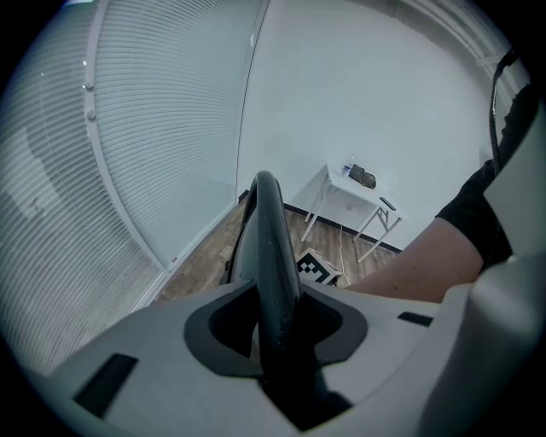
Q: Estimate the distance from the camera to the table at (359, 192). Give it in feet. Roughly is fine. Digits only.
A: 3
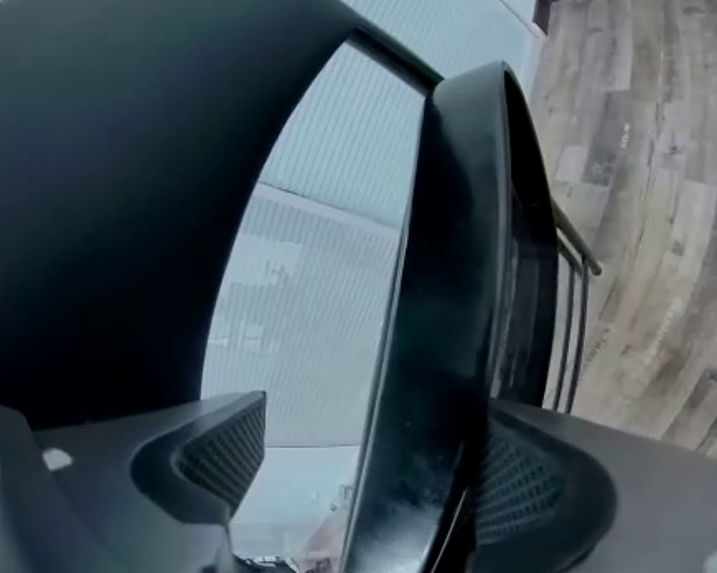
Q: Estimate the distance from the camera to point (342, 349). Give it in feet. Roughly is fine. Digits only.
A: 3
